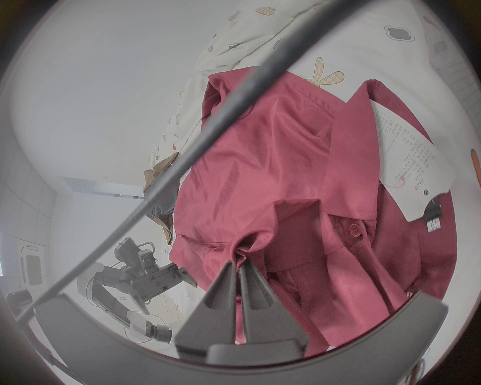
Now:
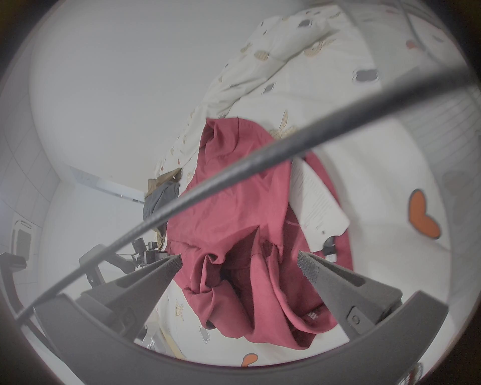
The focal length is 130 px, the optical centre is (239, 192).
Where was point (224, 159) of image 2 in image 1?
[241, 123]
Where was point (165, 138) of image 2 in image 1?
[155, 126]
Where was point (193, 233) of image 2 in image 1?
[210, 223]
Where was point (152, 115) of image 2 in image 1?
[138, 103]
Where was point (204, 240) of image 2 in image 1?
[230, 230]
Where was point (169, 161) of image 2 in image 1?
[163, 148]
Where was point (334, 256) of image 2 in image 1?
[437, 221]
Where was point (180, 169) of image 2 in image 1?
[177, 154]
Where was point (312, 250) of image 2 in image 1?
[409, 218]
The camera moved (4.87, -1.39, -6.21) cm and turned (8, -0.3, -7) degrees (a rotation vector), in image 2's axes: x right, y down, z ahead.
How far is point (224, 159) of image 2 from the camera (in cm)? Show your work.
In image 1: (241, 123)
Lens distortion: too large to triangulate
Depth by eye ~ 27.4 cm
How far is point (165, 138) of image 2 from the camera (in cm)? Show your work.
In image 1: (155, 126)
Lens distortion: too large to triangulate
Depth by eye ~ 111.1 cm
